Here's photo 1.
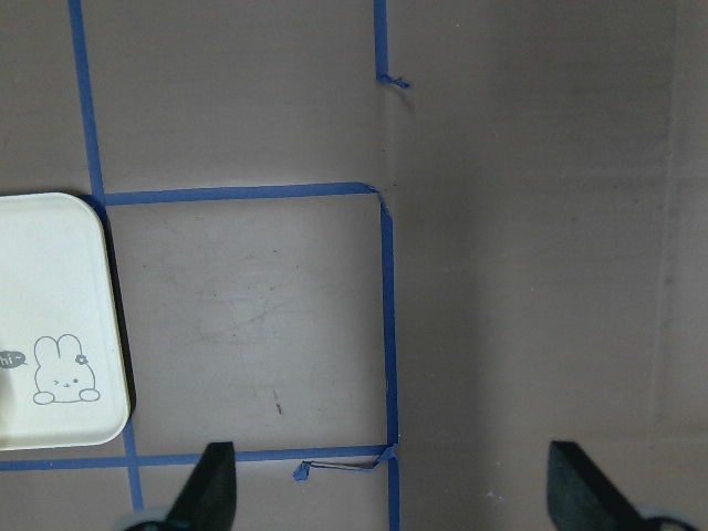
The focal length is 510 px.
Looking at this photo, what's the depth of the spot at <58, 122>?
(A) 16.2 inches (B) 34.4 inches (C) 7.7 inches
(A) 16.2 inches
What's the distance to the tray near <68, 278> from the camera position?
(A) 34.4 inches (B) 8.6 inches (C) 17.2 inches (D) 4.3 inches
(C) 17.2 inches
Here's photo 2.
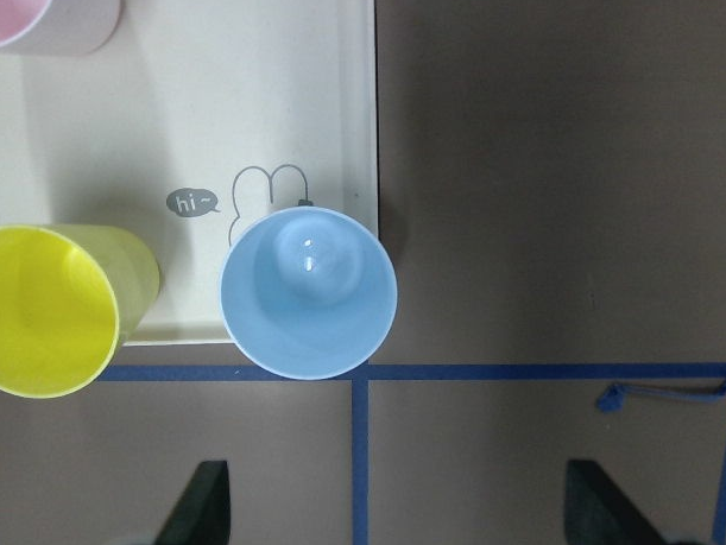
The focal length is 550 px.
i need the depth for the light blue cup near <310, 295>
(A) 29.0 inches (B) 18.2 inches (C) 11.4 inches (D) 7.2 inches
(C) 11.4 inches
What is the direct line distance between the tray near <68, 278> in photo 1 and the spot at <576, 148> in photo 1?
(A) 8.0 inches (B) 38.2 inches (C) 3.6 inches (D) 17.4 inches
(D) 17.4 inches
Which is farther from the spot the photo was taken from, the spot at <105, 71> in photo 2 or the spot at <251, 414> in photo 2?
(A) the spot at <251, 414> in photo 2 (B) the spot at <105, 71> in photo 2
(A) the spot at <251, 414> in photo 2
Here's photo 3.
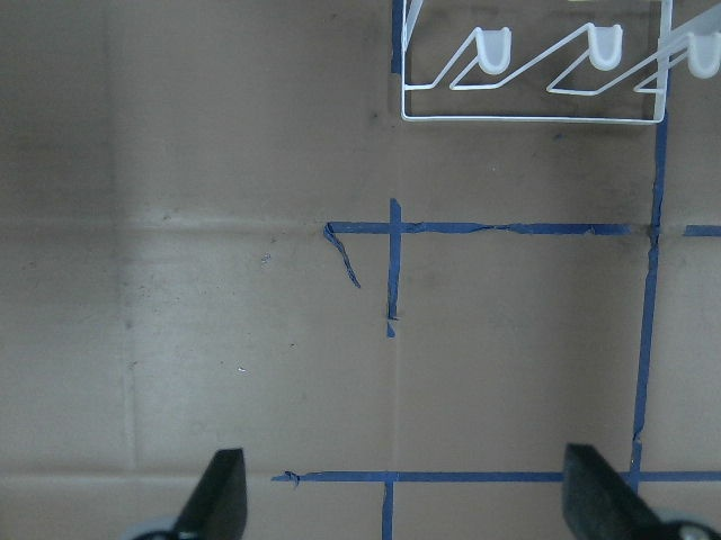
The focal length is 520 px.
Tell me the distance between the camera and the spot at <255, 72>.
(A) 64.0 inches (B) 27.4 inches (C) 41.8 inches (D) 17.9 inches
(D) 17.9 inches
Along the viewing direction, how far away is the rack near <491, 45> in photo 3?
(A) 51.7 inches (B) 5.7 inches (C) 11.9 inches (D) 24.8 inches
(C) 11.9 inches
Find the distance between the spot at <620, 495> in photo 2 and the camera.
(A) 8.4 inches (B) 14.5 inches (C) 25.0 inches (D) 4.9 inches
(D) 4.9 inches
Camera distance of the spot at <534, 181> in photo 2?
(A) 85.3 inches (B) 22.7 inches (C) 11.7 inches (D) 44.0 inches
(C) 11.7 inches
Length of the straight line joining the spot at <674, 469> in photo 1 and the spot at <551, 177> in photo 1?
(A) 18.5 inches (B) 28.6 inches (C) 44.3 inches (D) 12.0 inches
(D) 12.0 inches
